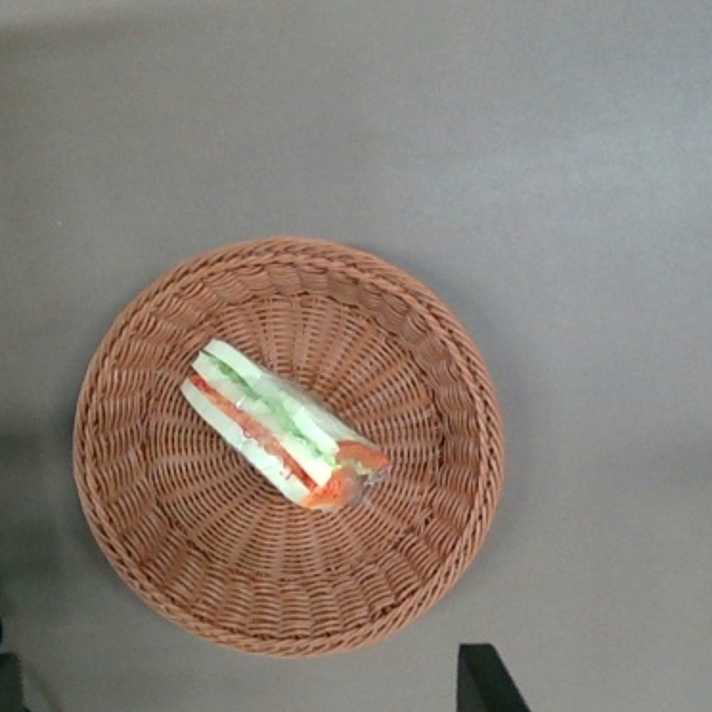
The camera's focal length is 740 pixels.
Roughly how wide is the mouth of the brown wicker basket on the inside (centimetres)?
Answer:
27.4 cm
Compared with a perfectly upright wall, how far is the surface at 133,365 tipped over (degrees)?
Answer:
28 degrees
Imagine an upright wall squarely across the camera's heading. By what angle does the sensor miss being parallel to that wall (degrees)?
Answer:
84 degrees
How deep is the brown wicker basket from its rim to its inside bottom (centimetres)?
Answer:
4.8 cm
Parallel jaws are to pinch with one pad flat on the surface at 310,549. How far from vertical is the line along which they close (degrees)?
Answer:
4 degrees
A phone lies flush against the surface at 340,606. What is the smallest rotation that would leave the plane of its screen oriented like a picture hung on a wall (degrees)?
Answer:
33 degrees
